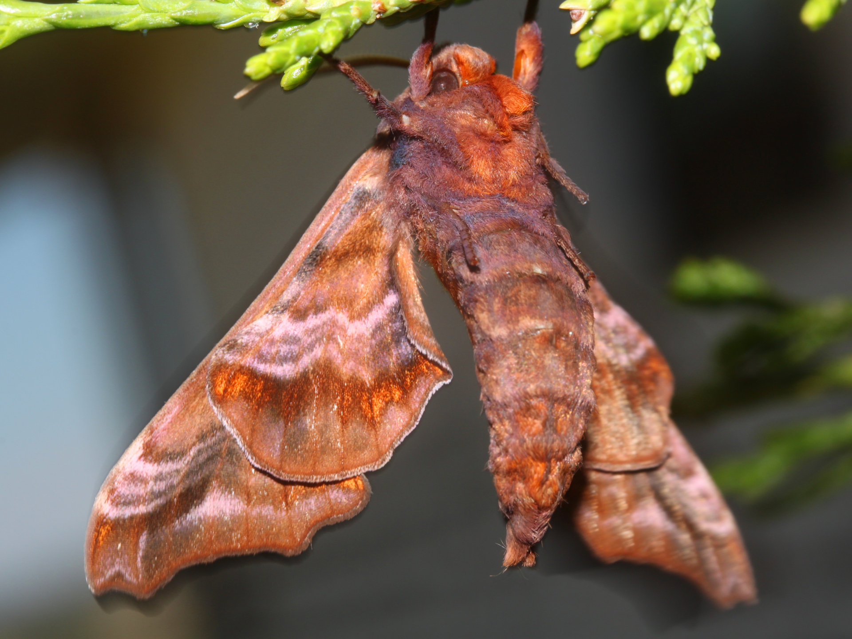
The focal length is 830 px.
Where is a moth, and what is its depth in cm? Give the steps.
Location: (387, 364)
Edges: (96, 502), (607, 297)
Apparent span = sqrt((607 - 96)**2 + (502 - 297)**2) = 551 px
Actual span ~ 3.5 cm
Depth = focal length * actual span / apparent span = 830 * 3.5 / 551 = 5.3 cm
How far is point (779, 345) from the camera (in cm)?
7.2
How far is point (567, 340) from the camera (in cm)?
4.7
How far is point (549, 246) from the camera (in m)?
0.05
